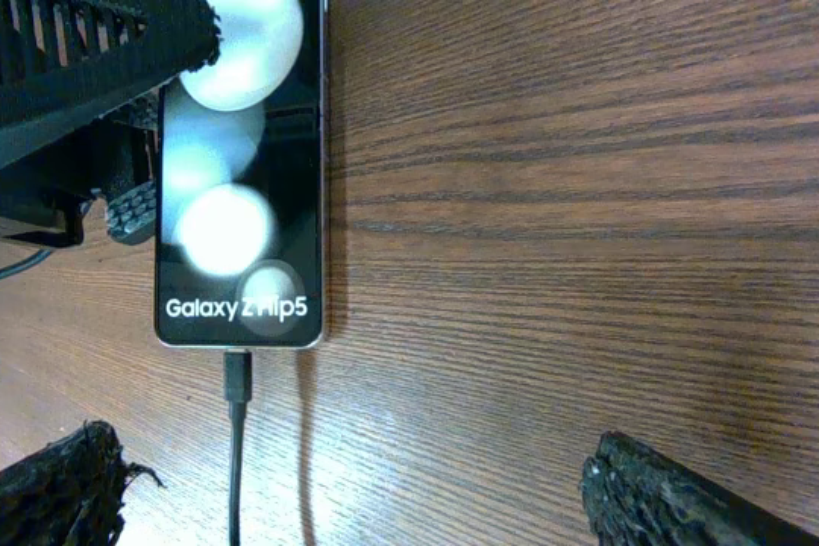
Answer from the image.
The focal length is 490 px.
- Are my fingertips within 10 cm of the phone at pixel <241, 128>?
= no
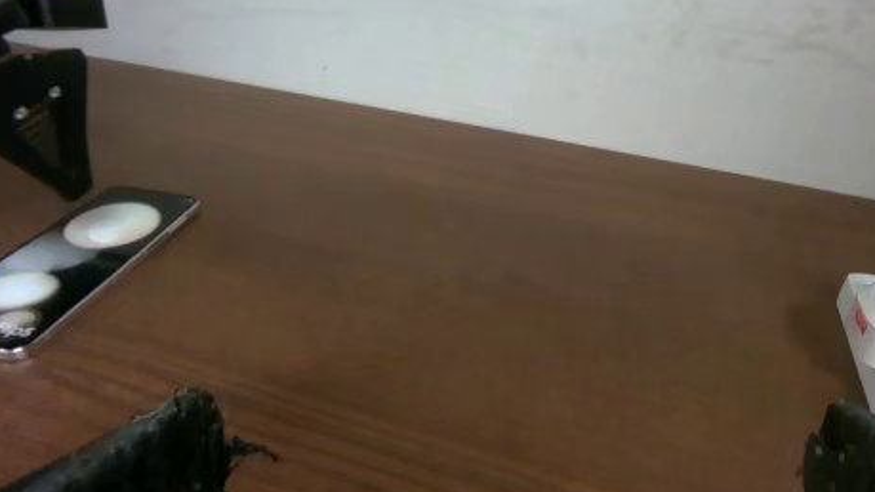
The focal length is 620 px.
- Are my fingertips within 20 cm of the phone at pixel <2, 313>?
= no
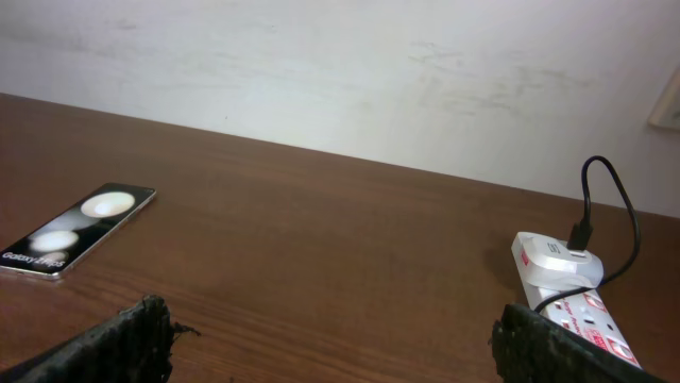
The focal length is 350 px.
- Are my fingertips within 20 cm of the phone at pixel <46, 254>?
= no
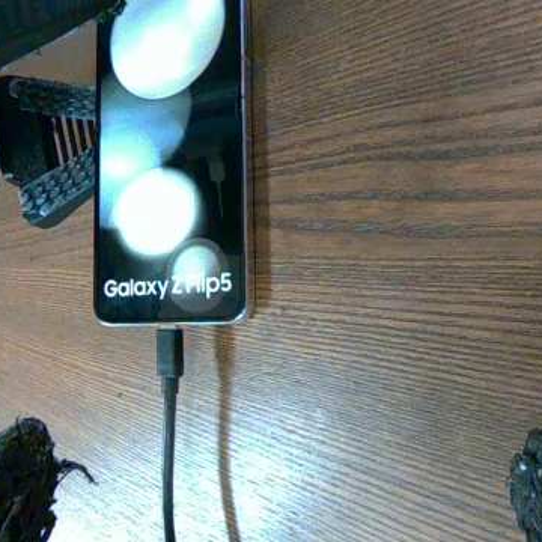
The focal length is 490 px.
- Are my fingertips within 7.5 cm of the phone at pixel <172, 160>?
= no
